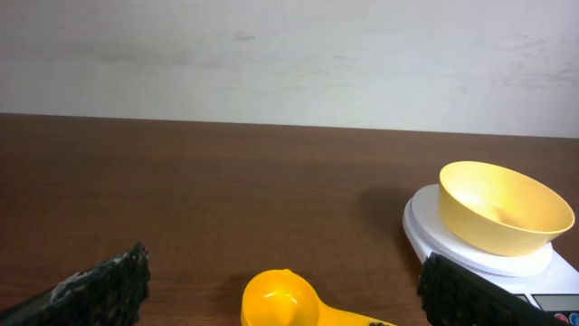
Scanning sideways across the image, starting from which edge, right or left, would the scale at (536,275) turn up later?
left
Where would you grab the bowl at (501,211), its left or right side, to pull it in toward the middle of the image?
left
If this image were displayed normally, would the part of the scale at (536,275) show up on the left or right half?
right
